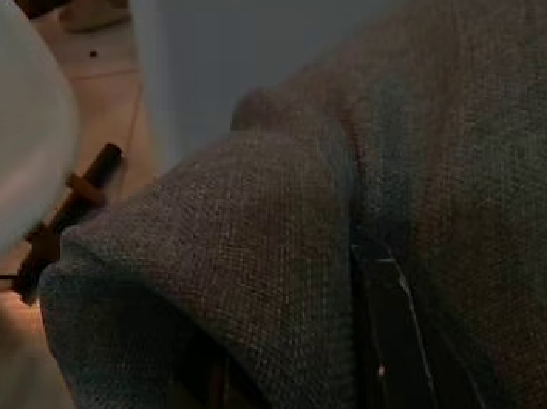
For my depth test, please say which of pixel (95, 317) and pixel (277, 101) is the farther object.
pixel (277, 101)
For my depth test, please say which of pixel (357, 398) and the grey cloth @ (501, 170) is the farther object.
the grey cloth @ (501, 170)
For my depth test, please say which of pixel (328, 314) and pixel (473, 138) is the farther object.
pixel (473, 138)
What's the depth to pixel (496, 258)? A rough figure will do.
9 centimetres
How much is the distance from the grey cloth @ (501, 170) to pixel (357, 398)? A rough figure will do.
4 centimetres
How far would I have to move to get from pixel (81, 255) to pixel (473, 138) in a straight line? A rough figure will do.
6 centimetres
